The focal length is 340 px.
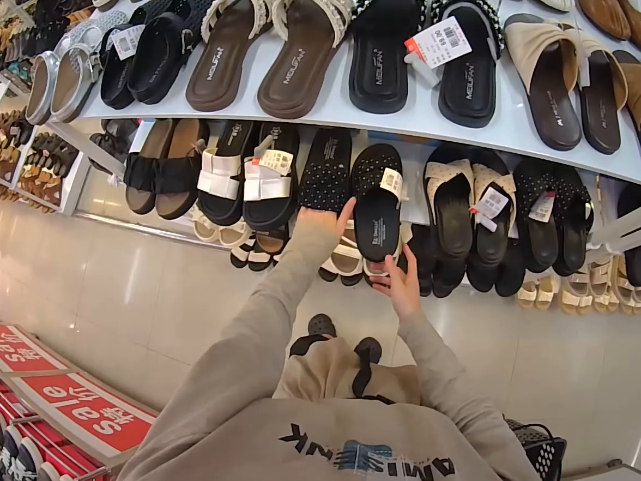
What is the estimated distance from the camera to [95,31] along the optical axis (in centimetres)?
40.0

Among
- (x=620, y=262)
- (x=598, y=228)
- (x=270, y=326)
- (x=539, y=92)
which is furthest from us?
(x=620, y=262)

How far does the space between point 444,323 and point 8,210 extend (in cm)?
316.5

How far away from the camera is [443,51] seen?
0.32m

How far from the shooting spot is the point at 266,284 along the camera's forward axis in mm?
506

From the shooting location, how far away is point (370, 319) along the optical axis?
1.40m

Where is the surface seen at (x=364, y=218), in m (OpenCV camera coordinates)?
(0.083, -0.042, 0.629)

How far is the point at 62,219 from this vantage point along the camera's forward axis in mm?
1696

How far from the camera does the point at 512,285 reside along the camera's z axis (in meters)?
0.86

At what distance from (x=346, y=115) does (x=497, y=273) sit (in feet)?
2.37

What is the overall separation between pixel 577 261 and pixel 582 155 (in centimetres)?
34.2

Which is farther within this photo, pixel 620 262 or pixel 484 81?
pixel 620 262

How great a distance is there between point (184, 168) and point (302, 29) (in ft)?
1.36

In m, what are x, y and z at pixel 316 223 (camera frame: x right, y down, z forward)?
(-0.006, -0.029, 0.583)

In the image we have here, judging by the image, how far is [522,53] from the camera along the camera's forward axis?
308mm

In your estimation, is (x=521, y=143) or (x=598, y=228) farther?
(x=598, y=228)

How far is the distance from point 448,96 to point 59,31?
2858 millimetres

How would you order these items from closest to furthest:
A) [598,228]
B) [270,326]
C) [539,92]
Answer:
[539,92] → [270,326] → [598,228]

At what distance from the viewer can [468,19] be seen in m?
0.30

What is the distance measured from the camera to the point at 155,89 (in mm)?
374

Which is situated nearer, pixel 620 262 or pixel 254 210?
pixel 254 210

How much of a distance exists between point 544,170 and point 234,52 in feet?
2.09

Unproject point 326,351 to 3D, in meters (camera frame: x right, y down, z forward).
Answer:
(0.011, 0.220, 0.640)
